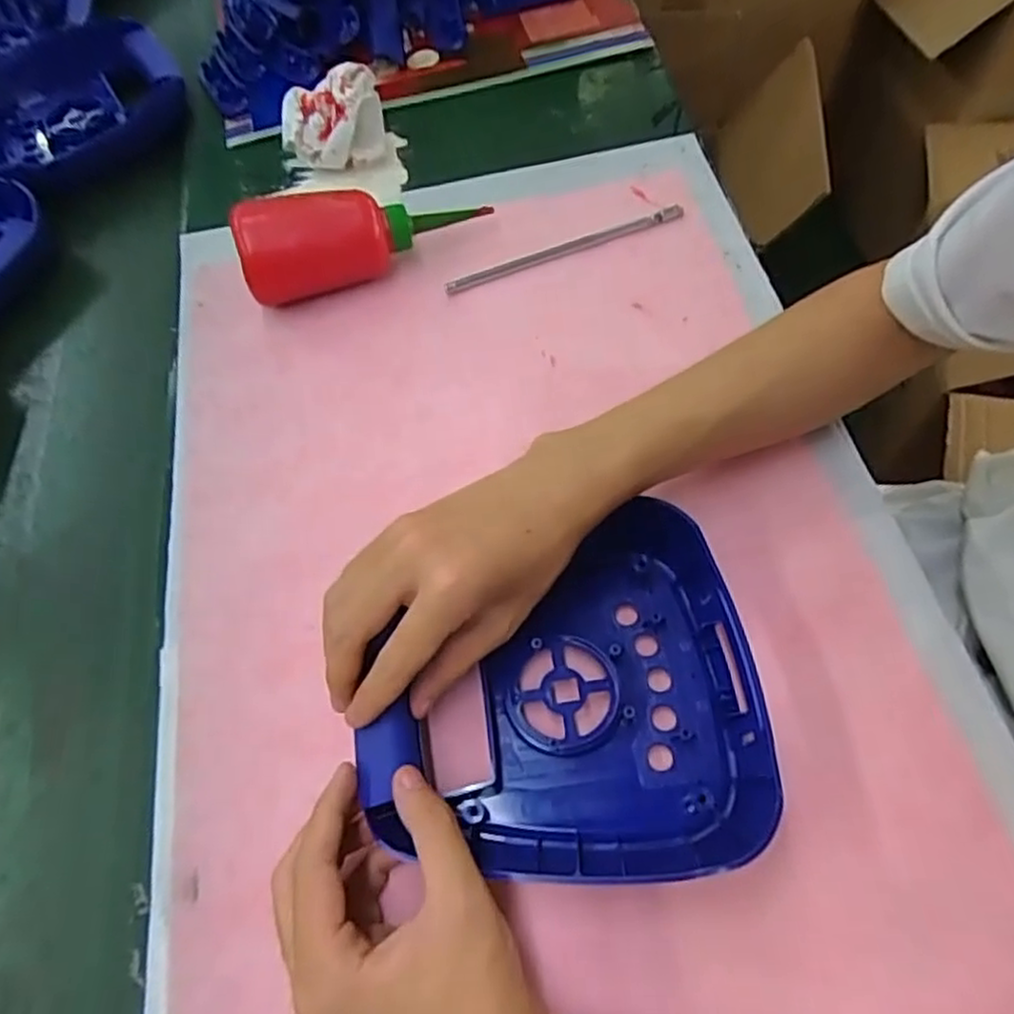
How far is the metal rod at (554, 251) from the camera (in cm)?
49.1
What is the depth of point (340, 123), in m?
0.51
